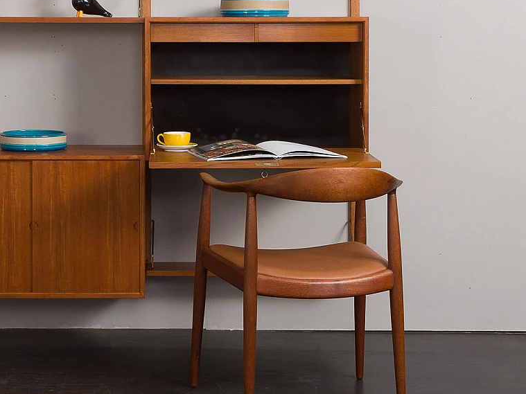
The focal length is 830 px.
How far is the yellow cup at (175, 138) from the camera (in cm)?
349.0
